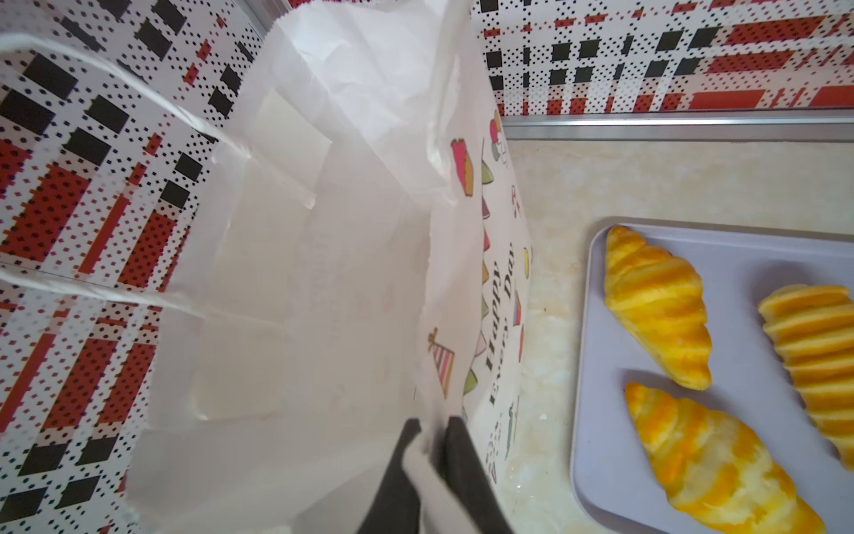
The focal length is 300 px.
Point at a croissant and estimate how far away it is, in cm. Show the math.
Pixel: (725, 483)
Edge pixels: (669, 503), (756, 435)
Size in pixels = √((756 - 669)² + (503 - 435)²) = 110 px
Real size ≈ 8.2 cm
Depth = focal length × real size / size in pixels = 300 × 8.2 / 110 = 22.4 cm
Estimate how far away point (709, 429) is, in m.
0.234
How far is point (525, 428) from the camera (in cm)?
29.7
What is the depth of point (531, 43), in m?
0.356
